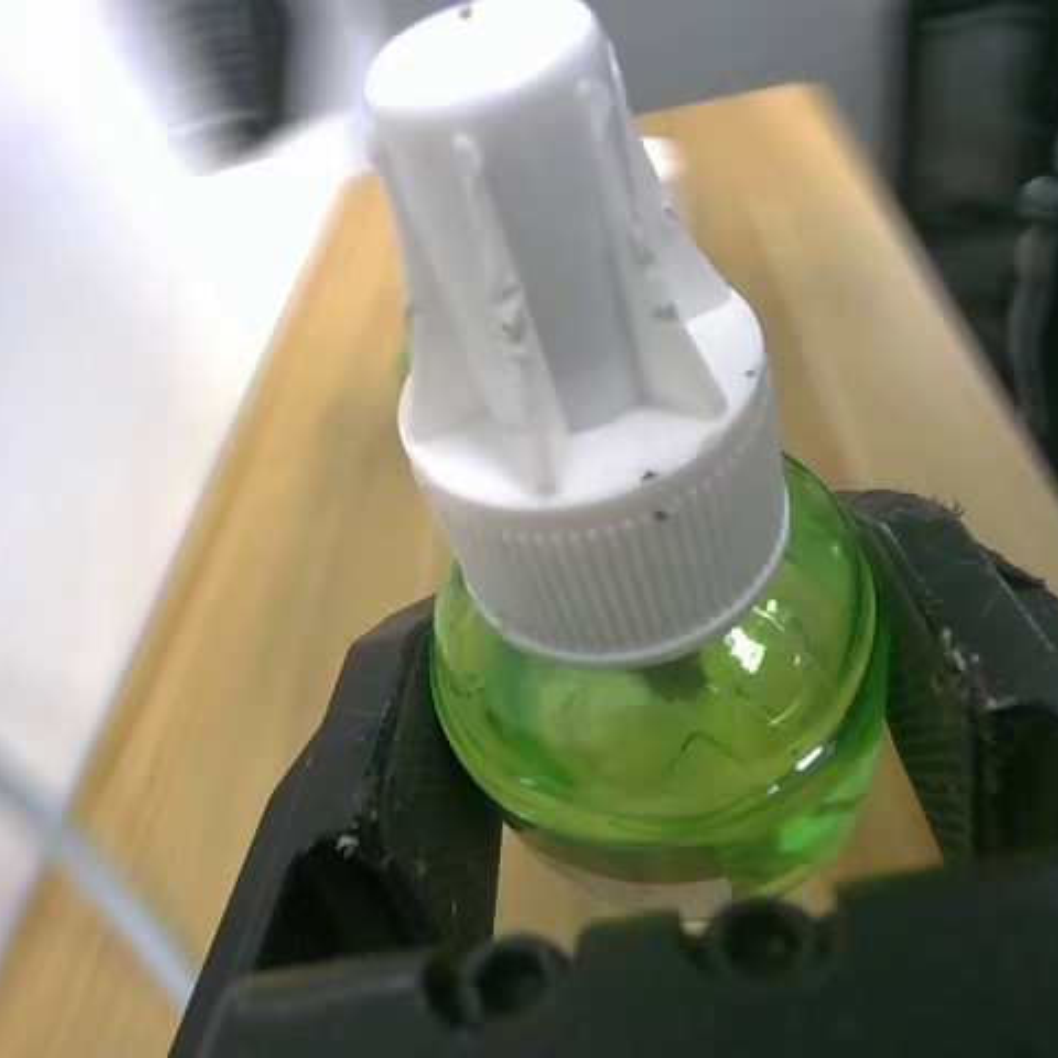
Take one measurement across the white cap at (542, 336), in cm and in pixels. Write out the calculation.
Physical size ≈ 2.5 cm
Edges: (410, 358), (742, 303)
Apparent size = √((742 − 410)² + (358 − 303)²) = 337 px
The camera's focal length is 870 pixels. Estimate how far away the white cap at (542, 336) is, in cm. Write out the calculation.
Depth = focal length × physical size / apparent size = 870 × 2.5 / 337 = 6.5 cm
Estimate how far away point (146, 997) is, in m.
0.185
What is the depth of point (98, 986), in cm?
18.8
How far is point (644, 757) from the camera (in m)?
0.070
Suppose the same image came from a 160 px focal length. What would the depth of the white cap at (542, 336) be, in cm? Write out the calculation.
Depth = focal length × physical size / apparent size = 160 × 2.5 / 337 = 1.2 cm
